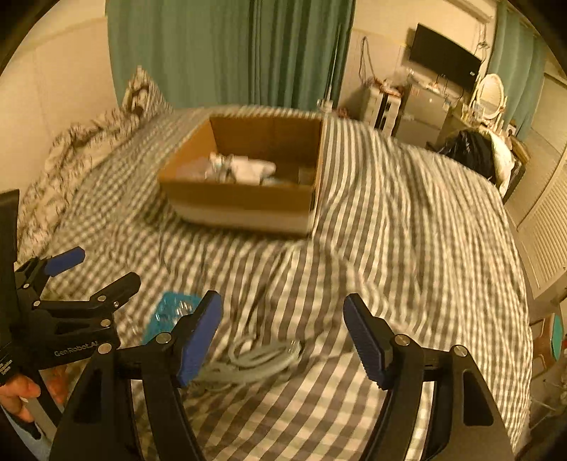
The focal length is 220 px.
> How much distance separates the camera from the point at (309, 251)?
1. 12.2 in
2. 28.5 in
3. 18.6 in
1. 12.2 in
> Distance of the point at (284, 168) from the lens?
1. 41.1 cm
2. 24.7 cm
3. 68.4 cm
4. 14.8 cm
1. 41.1 cm
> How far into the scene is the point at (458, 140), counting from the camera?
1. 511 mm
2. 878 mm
2. 878 mm
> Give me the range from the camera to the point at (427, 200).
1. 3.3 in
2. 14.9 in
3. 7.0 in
2. 14.9 in
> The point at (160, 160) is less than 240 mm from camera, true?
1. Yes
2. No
2. No
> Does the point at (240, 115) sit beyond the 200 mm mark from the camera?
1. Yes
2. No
1. Yes
